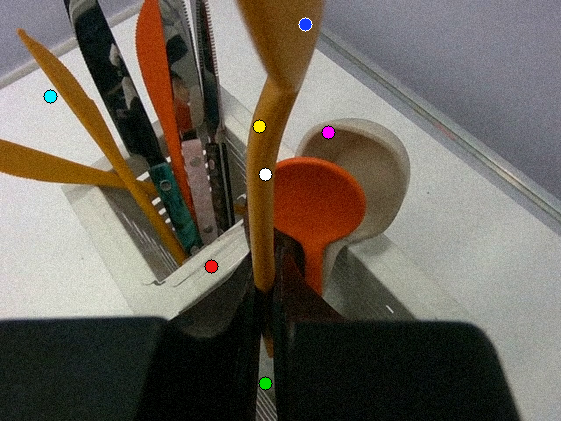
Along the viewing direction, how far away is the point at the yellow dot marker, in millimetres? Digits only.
78
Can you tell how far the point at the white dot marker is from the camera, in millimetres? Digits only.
87
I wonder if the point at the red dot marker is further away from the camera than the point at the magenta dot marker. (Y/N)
Y.
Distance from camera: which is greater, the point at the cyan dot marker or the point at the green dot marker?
point at the cyan dot marker
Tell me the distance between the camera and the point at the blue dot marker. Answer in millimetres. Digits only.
64
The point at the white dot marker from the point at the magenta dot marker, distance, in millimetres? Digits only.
50
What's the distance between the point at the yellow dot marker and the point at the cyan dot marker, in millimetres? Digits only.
449
